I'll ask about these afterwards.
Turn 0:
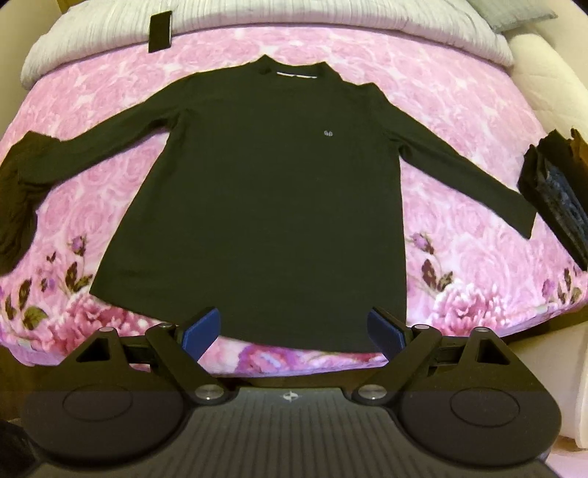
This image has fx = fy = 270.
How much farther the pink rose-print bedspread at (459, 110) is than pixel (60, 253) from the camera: 21.7 cm.
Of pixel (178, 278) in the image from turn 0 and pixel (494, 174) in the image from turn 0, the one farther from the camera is pixel (494, 174) in the image from turn 0.
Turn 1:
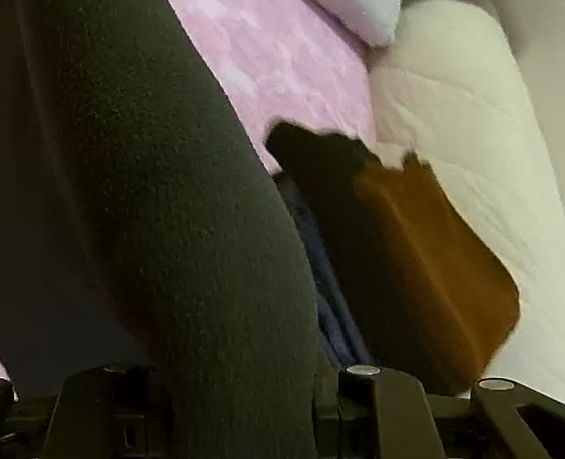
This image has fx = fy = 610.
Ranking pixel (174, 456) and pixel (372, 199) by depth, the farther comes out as pixel (372, 199).
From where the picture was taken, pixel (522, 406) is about 8.6 cm away.
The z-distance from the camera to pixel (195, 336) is 8.9 cm.
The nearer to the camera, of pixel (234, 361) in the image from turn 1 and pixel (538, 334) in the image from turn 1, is pixel (234, 361) in the image from turn 1.
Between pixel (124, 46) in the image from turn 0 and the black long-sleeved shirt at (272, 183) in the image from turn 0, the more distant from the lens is pixel (124, 46) in the image from turn 0.
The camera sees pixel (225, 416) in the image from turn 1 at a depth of 8.8 cm.
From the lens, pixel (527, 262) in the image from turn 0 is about 46.2 cm away.
